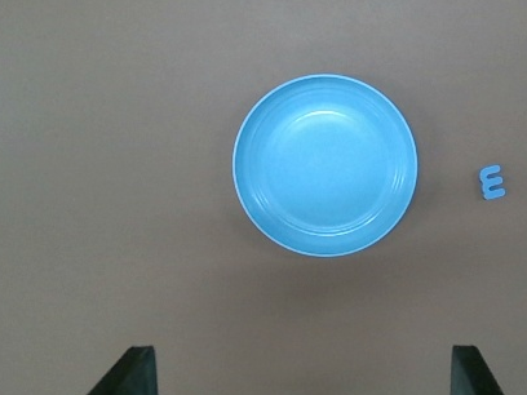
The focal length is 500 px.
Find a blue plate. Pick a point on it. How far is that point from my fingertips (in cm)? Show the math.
Where the fingertips would meet: at (305, 357), depth ≈ 16.4 cm
Blue plate: at (326, 165), depth ≈ 55.3 cm
Forward = object depth - fingertip depth = 55.3 - 16.4 = 38.9 cm
Right of the fingertips ≈ -0.2 cm
Down from the fingertips ≈ -6.5 cm
Total distance = √(forward² + right² + down²) = √(38.9² + (-0.2)² + (-6.5)²) = 39.4 cm
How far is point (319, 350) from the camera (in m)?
0.589
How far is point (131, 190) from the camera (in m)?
0.563
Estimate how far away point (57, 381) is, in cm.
59.3
